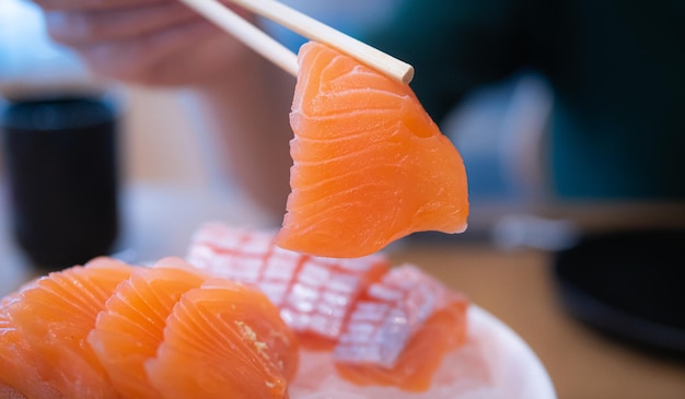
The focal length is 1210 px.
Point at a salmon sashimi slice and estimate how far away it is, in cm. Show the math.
Position in the image: (366, 162)
Endpoints: (311, 42), (398, 238)
Span in the image = sqrt((398 - 311)^2 + (238 - 42)^2) = 214 px
True span ≈ 5.5 cm
Depth = focal length * true span / span in the image = 1210 * 5.5 / 214 = 31.1 cm
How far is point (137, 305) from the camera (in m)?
0.307
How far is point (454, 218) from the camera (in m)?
0.314
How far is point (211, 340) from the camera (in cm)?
30.6
